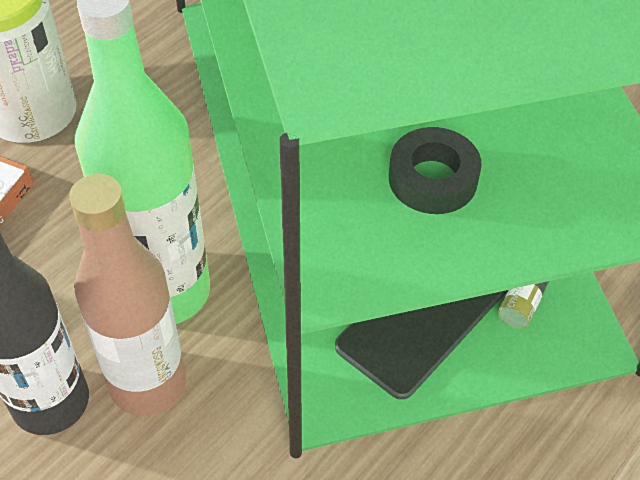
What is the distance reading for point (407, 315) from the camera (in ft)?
2.537

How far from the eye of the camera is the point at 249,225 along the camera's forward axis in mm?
835

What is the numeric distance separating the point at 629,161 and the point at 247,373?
1.069ft

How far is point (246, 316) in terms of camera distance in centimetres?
78.7

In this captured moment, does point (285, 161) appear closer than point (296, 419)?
Yes

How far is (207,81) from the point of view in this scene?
93.9cm

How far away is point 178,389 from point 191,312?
0.073 meters

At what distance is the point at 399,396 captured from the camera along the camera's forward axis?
0.733 meters

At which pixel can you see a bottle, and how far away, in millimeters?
(143, 153), 624 millimeters

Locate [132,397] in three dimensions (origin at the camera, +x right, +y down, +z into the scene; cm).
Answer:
(-13.8, 11.6, 70.9)

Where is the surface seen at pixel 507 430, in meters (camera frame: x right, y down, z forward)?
(0.142, 0.144, 0.729)

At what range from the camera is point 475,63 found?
0.471 metres

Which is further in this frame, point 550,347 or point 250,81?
point 550,347

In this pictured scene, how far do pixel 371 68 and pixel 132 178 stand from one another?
0.736 feet

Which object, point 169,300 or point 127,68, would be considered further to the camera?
point 169,300

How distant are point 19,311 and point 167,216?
0.123m

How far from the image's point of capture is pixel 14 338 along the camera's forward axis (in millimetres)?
613

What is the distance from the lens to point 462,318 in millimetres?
772
